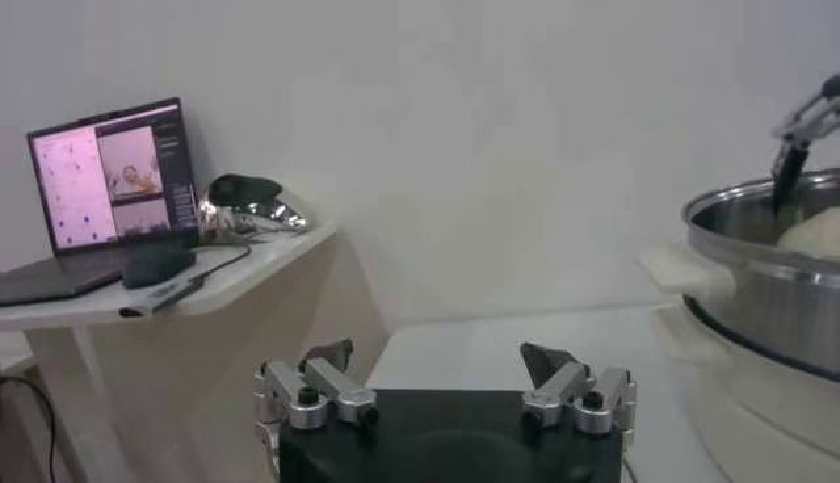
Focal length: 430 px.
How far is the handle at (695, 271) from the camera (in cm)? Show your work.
True span ≈ 6.7 cm
Opposite edges: (641, 262), (734, 279)
Apparent span = √((734 - 641)² + (279 - 262)²) = 95 px
Distance from the camera = focal length × true span / apparent span = 430 × 6.7 / 95 = 30.3 cm
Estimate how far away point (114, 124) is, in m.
0.758
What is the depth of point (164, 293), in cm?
43.8
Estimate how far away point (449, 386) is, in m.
0.584
